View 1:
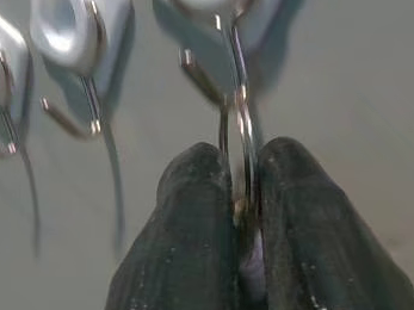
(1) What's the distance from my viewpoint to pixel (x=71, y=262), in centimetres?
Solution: 20.4
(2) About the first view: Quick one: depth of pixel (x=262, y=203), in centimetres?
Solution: 9.3
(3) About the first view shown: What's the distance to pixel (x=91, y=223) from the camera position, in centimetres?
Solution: 18.6
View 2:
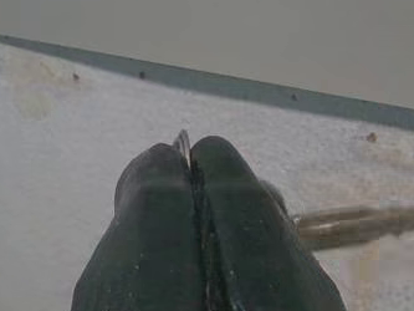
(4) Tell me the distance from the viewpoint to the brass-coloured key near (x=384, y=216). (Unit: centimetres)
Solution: 20.5
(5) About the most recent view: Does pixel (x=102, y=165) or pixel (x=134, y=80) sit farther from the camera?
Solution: pixel (x=102, y=165)
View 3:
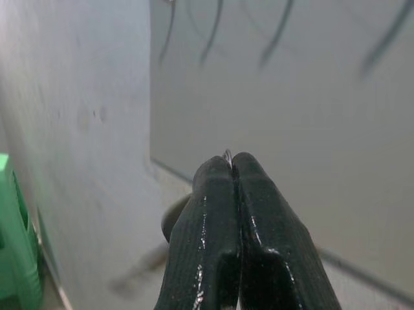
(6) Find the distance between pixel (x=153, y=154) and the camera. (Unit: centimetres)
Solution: 30.6
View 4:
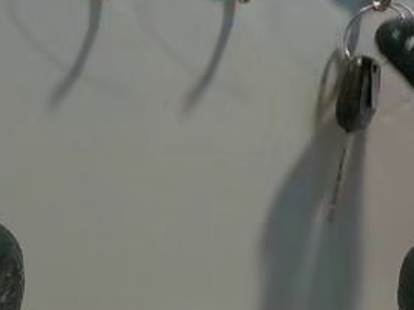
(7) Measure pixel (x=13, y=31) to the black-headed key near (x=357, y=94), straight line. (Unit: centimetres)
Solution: 16.5
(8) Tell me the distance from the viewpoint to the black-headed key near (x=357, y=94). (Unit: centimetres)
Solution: 30.8
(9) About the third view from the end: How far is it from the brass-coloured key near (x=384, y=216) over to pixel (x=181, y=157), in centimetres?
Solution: 14.1
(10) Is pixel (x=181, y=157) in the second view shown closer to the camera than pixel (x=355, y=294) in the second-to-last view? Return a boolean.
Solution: True
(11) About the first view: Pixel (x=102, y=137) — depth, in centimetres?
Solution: 16.7
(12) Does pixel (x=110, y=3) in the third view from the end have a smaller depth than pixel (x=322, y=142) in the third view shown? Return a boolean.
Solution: False
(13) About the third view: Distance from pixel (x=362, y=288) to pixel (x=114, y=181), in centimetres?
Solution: 35.8
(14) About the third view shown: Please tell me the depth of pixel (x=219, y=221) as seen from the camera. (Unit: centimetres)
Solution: 6.2
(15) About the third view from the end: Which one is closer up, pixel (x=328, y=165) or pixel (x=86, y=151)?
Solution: pixel (x=328, y=165)
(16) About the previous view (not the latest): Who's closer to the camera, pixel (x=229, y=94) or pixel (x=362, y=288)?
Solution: pixel (x=362, y=288)
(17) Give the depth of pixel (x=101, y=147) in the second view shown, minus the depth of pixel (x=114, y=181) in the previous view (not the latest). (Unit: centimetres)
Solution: -12.7
